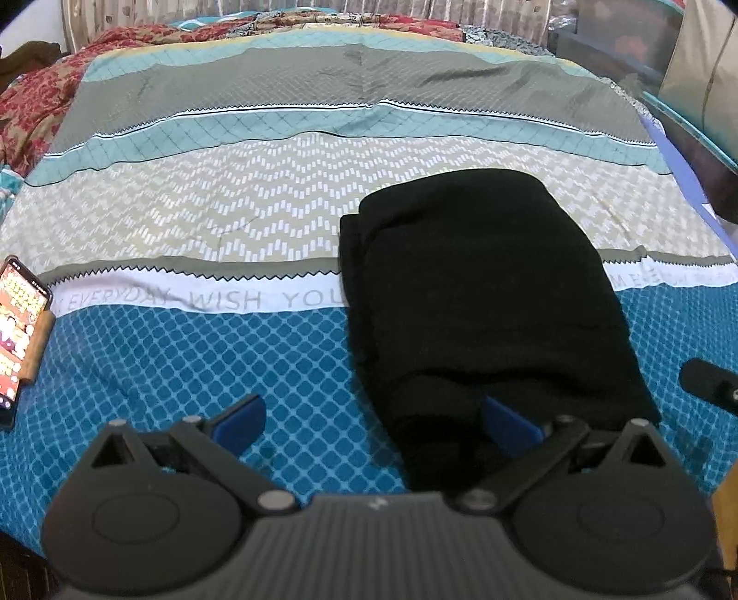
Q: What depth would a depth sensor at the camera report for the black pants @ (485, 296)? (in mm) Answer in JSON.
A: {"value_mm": 187}
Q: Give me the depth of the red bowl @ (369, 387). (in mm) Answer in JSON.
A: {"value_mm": null}
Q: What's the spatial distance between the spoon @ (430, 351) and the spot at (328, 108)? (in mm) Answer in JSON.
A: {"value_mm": null}
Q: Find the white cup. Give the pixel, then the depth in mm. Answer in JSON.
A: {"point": null, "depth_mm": null}
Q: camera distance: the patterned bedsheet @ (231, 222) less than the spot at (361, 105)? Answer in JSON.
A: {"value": true}
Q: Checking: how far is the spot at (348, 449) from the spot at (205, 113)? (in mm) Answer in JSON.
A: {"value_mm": 528}
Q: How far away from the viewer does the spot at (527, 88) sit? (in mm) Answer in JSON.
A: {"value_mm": 505}
